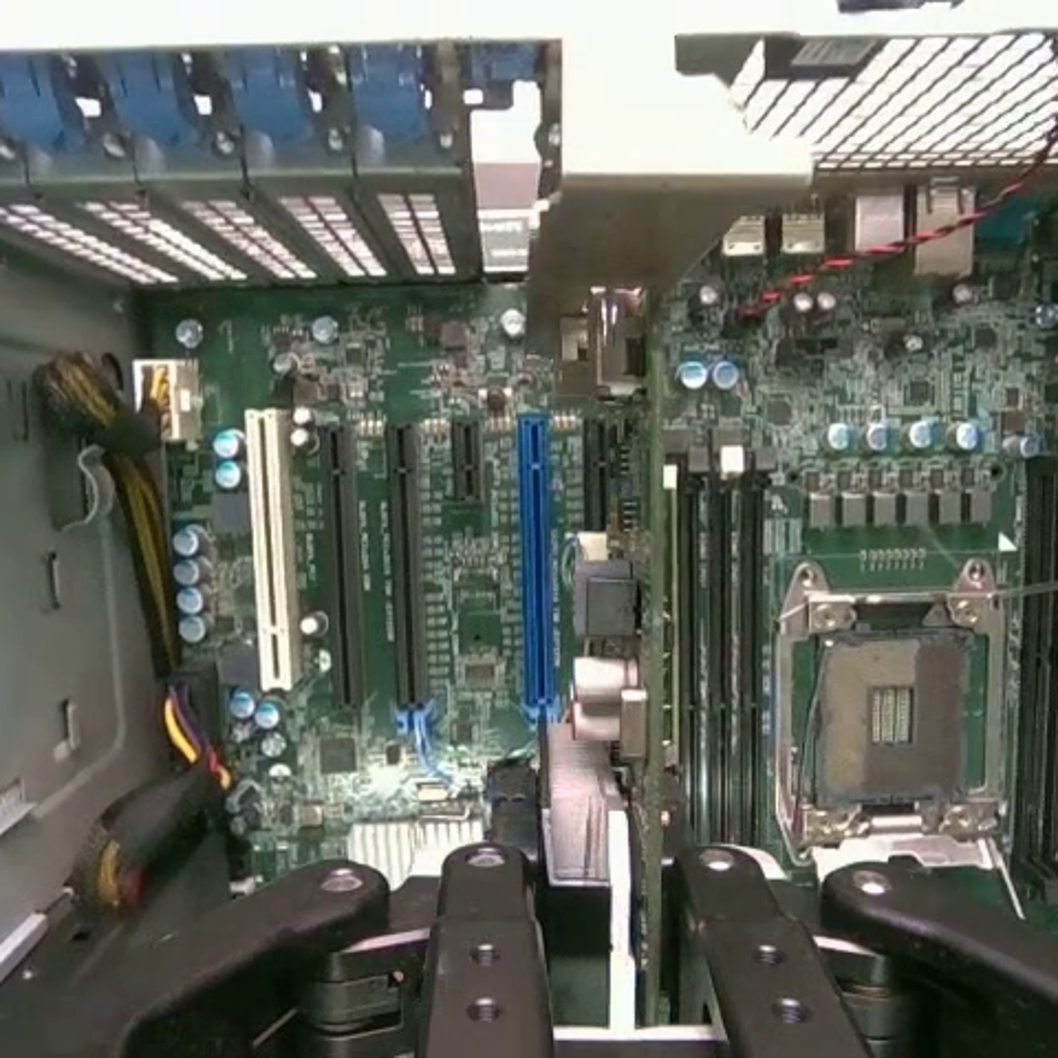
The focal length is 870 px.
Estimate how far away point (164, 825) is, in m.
0.22
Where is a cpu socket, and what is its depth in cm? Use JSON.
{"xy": [891, 717], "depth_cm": 28.7}
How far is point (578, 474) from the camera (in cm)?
27.5
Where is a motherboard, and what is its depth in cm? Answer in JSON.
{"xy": [448, 638], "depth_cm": 28.1}
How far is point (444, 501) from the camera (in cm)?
27.7
